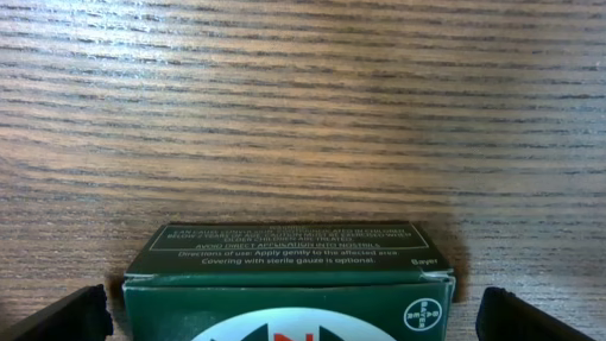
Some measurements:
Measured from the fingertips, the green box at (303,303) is 24 mm away.
